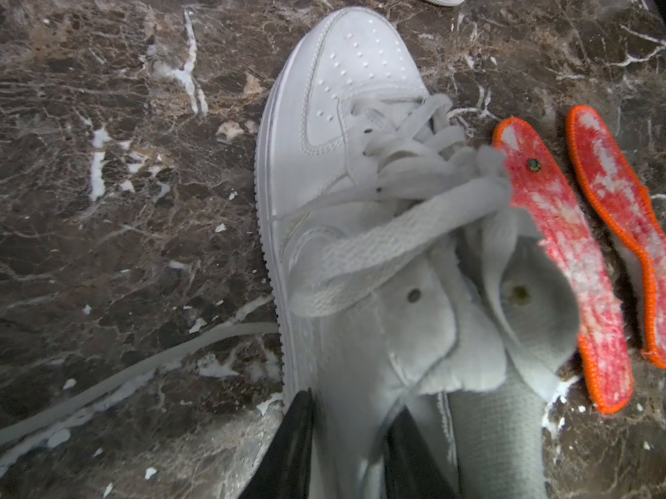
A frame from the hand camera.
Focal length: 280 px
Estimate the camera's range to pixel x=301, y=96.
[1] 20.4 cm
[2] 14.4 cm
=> 2
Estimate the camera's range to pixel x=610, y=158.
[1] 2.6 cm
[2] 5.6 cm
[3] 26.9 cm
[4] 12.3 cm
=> 3
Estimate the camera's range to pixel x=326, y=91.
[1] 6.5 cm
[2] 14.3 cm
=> 2
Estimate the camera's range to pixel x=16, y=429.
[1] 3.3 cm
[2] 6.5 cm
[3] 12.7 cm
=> 3
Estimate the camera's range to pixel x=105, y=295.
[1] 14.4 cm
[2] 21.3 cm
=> 1
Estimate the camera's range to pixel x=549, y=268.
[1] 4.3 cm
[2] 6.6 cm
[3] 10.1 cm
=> 2
